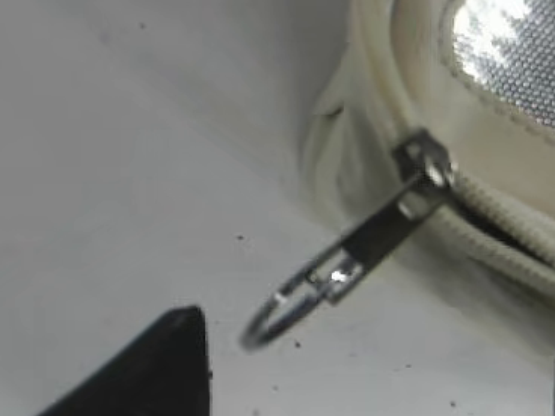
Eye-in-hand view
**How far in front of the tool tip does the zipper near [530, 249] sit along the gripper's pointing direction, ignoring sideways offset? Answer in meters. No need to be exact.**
0.01 meters

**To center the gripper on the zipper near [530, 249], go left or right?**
right

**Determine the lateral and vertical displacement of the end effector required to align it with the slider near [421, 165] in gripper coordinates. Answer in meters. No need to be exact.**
right by 0.01 meters, then up by 0.03 meters

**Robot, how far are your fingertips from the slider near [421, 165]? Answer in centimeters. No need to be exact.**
3 centimeters

